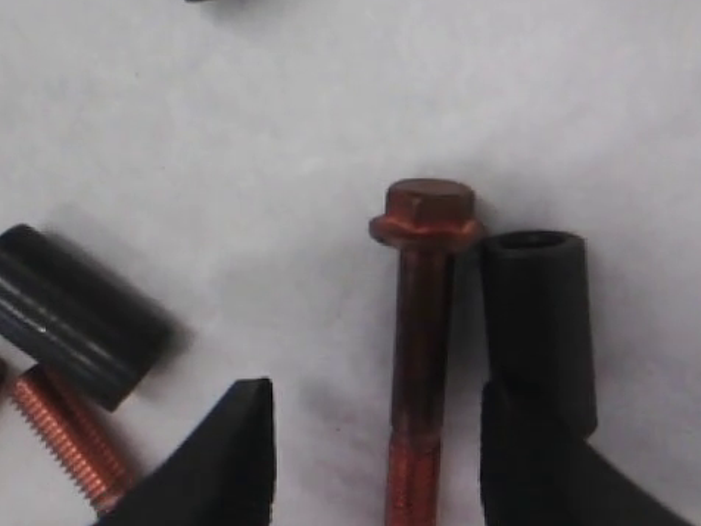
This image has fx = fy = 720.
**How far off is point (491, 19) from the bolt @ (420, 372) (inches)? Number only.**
2.5

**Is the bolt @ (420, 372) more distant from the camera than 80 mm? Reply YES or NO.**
YES

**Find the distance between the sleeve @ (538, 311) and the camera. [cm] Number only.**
12.1

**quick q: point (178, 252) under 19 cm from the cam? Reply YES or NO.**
YES

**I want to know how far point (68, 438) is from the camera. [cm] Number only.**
13.9

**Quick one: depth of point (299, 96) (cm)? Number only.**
12.9

